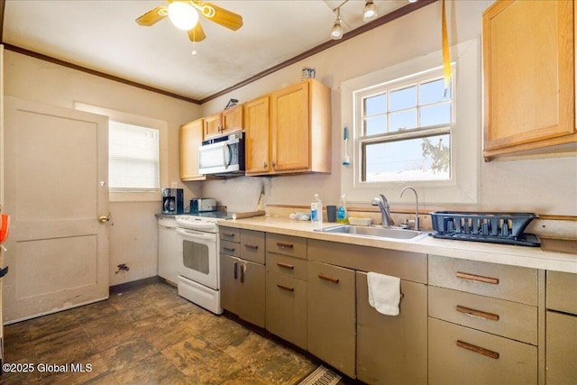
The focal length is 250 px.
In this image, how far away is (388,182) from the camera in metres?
2.10

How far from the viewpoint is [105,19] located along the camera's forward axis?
2.13 meters

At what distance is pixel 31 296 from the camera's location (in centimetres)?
245

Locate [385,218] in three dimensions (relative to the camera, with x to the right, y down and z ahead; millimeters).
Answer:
(745, 201, 1947)

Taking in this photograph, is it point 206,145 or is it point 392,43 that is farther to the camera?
point 206,145

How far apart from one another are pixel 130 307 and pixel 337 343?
2.30 meters

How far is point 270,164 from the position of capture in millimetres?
2584

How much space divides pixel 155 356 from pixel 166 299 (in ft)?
3.56

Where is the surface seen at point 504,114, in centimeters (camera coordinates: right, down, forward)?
(113, -41, 132)

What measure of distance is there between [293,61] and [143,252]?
307 cm

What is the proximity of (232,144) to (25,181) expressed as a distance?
1.99 m

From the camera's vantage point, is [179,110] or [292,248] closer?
[292,248]

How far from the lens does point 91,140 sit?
2836mm

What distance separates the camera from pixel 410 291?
1.35m

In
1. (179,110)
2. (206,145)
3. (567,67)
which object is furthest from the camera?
(179,110)

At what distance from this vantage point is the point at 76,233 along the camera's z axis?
107 inches

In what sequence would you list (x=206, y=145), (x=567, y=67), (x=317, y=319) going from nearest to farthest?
(x=567, y=67) < (x=317, y=319) < (x=206, y=145)

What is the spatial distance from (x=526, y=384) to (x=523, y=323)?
0.83 ft

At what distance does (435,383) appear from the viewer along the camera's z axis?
127 centimetres

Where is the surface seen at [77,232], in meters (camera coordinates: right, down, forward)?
(-2.28, 0.43, 2.73)

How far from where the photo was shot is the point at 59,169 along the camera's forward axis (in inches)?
103

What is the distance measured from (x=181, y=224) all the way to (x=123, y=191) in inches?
40.8

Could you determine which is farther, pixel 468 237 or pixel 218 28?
pixel 218 28
